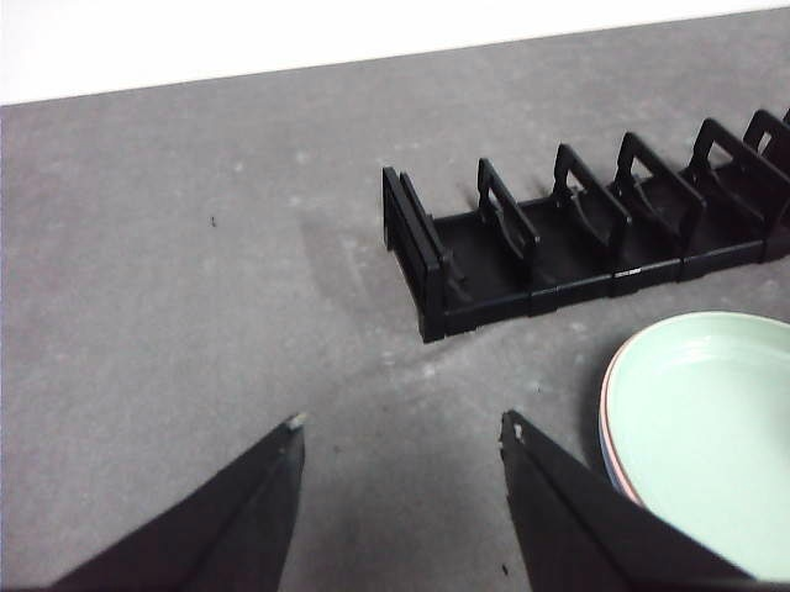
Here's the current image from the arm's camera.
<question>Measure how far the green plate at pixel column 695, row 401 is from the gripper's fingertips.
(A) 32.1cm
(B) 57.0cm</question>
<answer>A</answer>
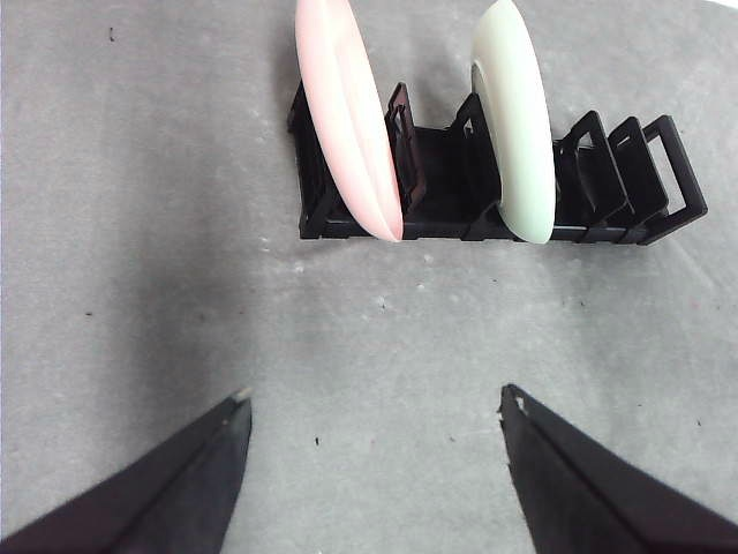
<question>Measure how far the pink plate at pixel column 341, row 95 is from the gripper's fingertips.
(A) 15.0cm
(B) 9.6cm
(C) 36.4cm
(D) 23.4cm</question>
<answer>D</answer>
